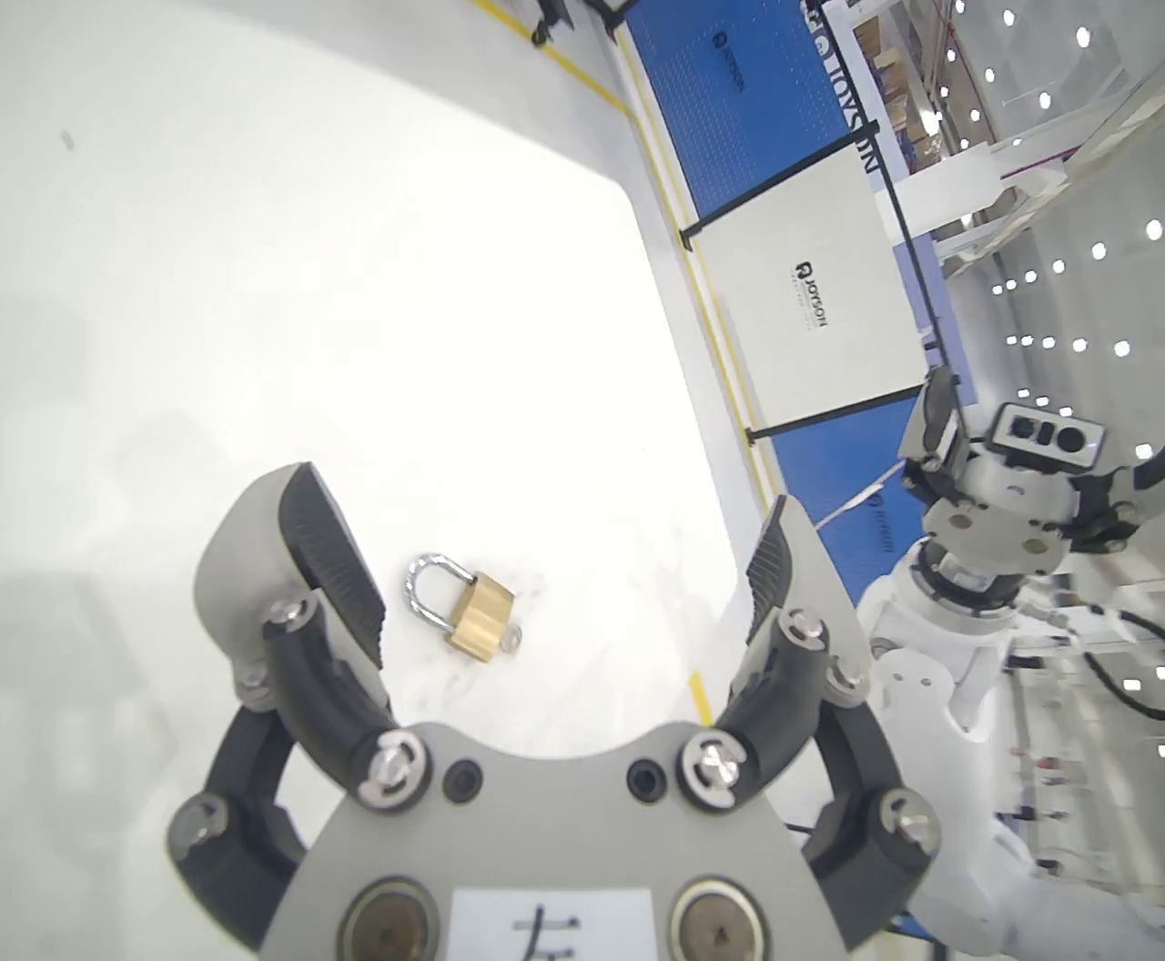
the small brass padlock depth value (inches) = 10.4
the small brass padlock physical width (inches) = 1.6
